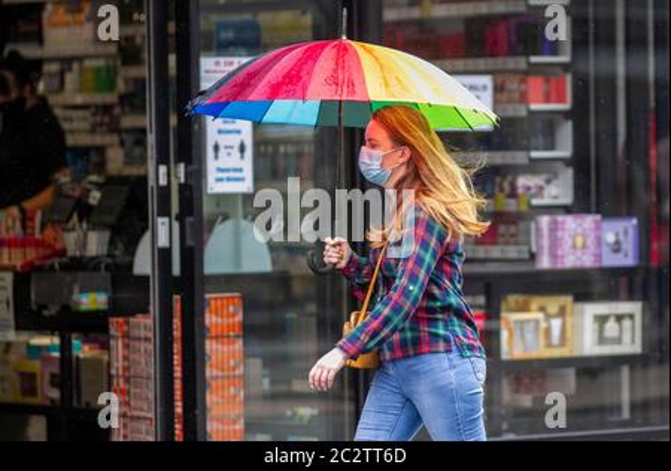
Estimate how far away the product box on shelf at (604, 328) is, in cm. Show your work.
Edges: (573, 328), (642, 328)
True size: about 34.6 cm
Apparent size = 642 - 573 = 69 px
Focal length: about 2970 px
Distance from the camera = focal length * true size / apparent size = 2970 * 34.6 / 69 = 1489.3 cm
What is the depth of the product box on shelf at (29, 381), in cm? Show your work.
Edges: (26, 359), (28, 403)
True size: about 22.5 cm
Apparent size = sqrt((28 - 26)^2 + (403 - 359)^2) = 44 px
Distance from the camera = focal length * true size / apparent size = 2970 * 22.5 / 44 = 1518.8 cm
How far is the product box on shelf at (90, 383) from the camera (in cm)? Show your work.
Edges: (92, 354), (92, 406)
True size: about 25.7 cm
Apparent size = 406 - 354 = 52 px
Distance from the camera = focal length * true size / apparent size = 2970 * 25.7 / 52 = 1467.9 cm
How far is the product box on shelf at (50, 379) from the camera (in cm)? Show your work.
Edges: (50, 354), (50, 403)
True size: about 25.4 cm
Apparent size = 403 - 354 = 49 px
Distance from the camera = focal length * true size / apparent size = 2970 * 25.4 / 49 = 1539.6 cm
